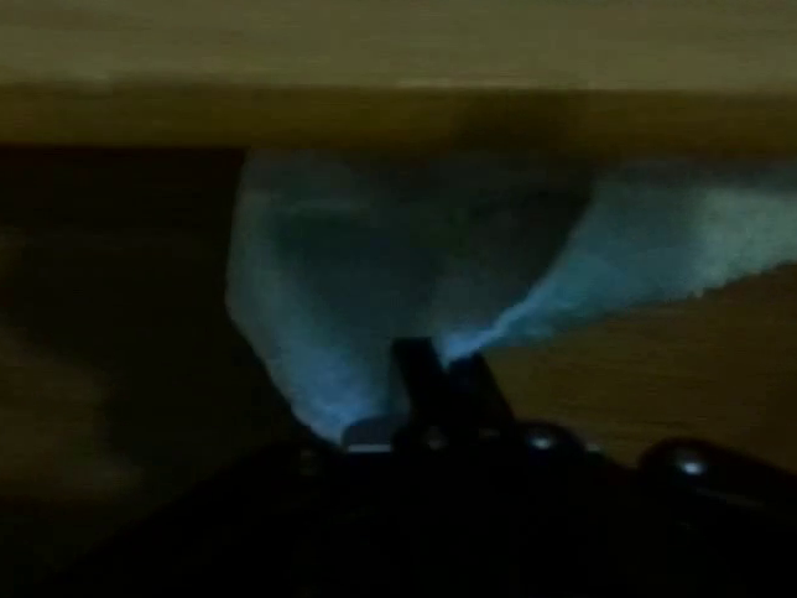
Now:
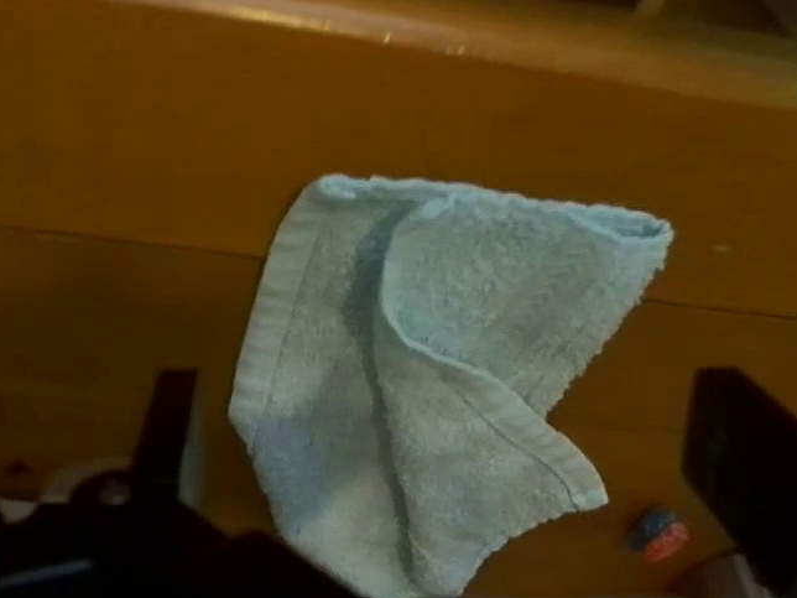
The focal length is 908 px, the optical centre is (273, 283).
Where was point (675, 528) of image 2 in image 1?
out of view
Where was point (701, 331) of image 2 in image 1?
out of view
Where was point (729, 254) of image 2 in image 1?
out of view
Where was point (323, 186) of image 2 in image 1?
out of view
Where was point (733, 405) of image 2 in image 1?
on the gripper
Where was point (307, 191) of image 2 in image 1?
out of view
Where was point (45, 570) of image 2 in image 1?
on the gripper
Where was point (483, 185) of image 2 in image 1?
out of view
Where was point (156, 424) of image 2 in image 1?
on the gripper
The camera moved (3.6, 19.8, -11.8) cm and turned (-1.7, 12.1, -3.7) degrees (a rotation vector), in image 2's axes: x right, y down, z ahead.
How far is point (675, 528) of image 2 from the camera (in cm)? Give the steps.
In image 1: out of view, so can't triangulate
Depth ≈ 41.5 cm
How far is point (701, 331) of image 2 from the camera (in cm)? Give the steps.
In image 1: out of view, so can't triangulate
Depth ≈ 33.3 cm
